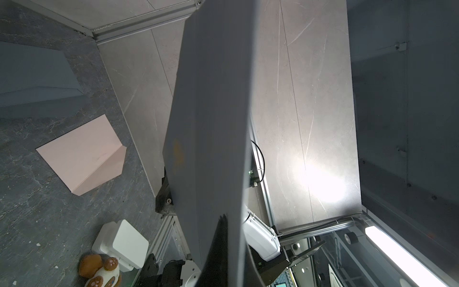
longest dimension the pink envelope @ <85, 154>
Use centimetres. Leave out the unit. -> 20.5
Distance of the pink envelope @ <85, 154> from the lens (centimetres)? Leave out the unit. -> 42.1
